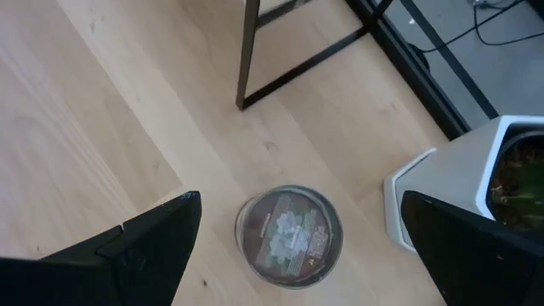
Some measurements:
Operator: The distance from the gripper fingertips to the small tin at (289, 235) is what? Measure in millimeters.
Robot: 108 mm.
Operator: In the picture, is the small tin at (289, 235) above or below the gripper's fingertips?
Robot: Below.
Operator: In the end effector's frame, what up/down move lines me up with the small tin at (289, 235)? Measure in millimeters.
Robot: Down: 75 mm.
